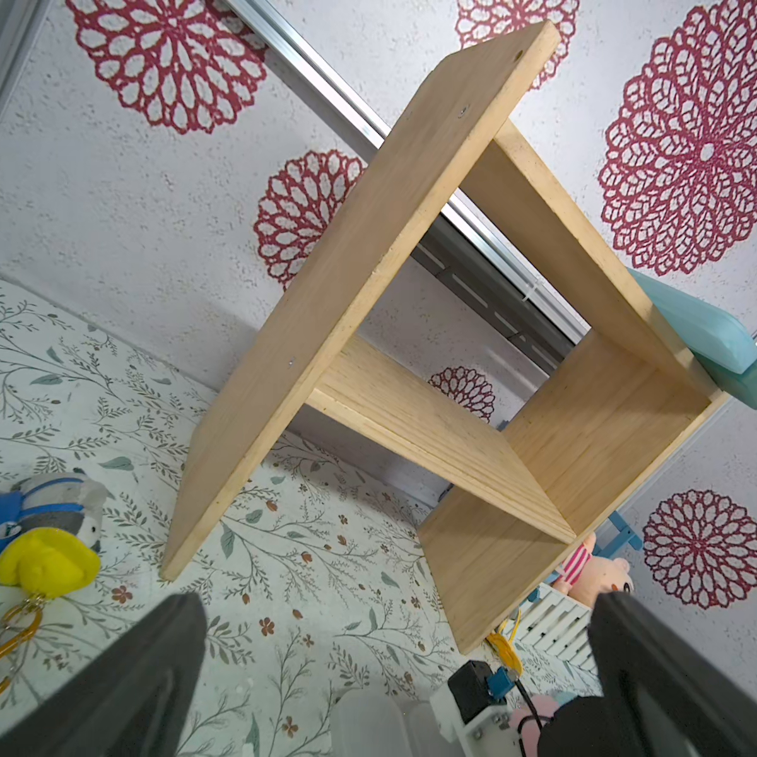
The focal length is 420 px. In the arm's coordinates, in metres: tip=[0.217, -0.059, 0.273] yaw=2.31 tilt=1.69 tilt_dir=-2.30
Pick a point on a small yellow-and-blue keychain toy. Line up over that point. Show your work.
Small yellow-and-blue keychain toy: at (37, 550)
Spot straight below the gripper: below the picture
Offset right in the picture ≈ -0.119 m
Offset up in the picture ≈ 0.160 m
Picture right, in the arm's axes = (cos(yaw), sin(yaw)) = (cos(2.31), sin(2.31)) = (-0.674, 0.739)
Picture up, in the arm's axes = (-sin(yaw), cos(yaw)) = (-0.739, -0.674)
Move = offset right × picture right + offset up × picture up = -0.119 × (-0.674, 0.739) + 0.160 × (-0.739, -0.674) = (-0.038, -0.196) m
Goal = tip + move = (0.217, -0.059) + (-0.038, -0.196) = (0.179, -0.255) m
Distance to move = √((-0.038)² + (-0.196)²) = 0.200 m
Lined up already (within 0.02 m)? 0.200 ≥ 0.02, so no
